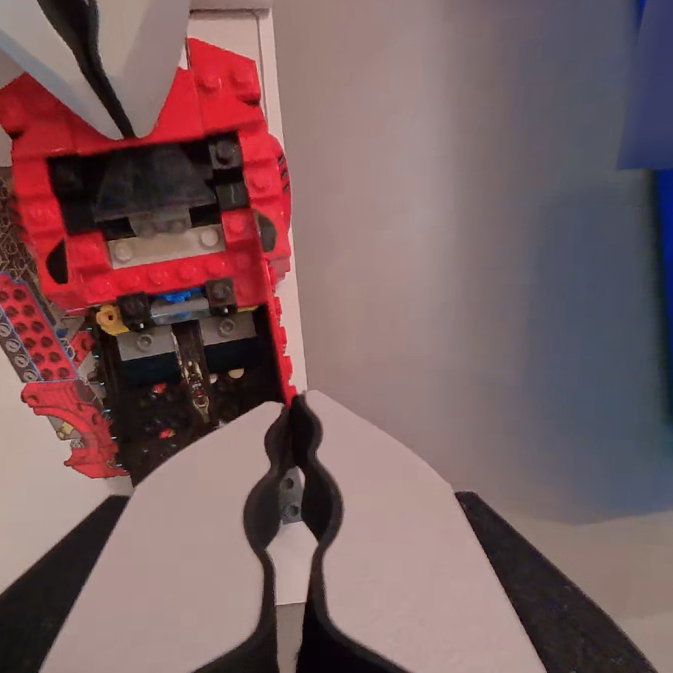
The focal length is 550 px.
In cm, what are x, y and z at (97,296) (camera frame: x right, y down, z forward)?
(-6.7, -1.0, 15.4)

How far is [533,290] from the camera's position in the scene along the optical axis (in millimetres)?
198

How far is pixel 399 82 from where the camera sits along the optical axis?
19.9 centimetres

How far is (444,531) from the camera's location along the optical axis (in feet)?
0.28

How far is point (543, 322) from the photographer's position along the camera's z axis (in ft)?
0.65

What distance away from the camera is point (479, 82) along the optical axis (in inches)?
8.04

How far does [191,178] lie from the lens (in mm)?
151

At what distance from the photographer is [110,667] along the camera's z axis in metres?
0.06

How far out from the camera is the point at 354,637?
64mm

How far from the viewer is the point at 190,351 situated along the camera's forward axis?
163 millimetres
